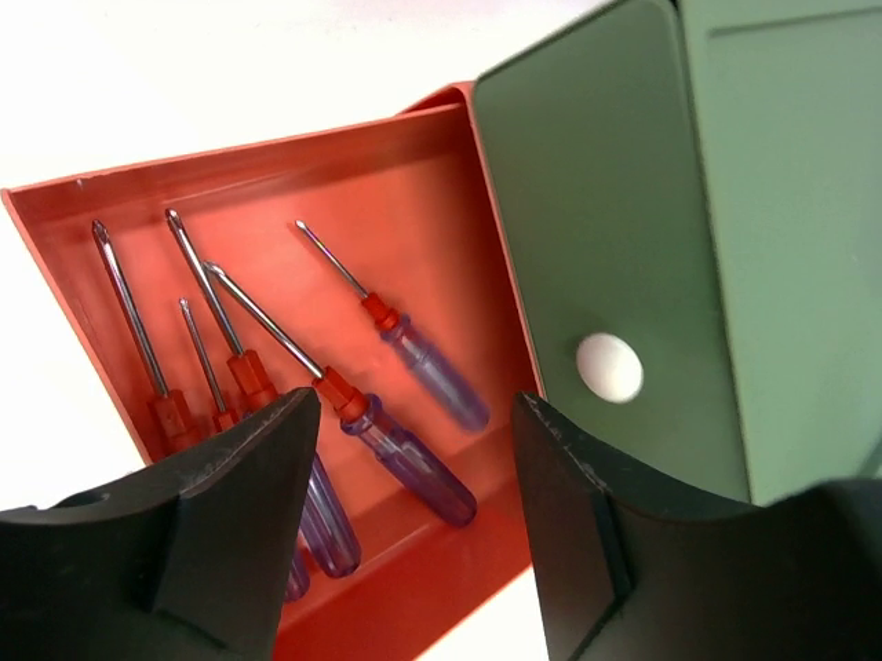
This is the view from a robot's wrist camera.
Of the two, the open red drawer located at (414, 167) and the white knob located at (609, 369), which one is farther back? It would be the open red drawer.
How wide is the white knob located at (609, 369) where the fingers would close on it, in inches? It's about 0.9 inches across.
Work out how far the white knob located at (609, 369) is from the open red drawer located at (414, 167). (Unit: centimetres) Somewhere around 13.4 centimetres.
